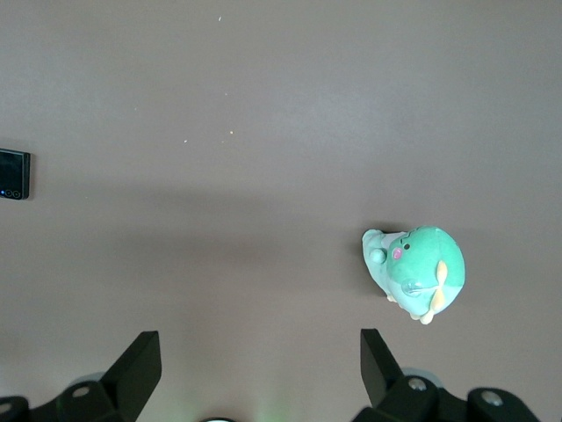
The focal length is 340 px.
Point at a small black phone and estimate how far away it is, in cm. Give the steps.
Location: (14, 162)
Edge pixels: (15, 151), (15, 199)
Apparent size = 199 - 151 = 48 px
Physical size ≈ 8.2 cm
Distance = focal length * physical size / apparent size = 340 * 8.2 / 48 = 58.1 cm
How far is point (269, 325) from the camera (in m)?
0.64
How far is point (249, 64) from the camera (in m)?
0.56
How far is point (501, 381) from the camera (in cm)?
65.4
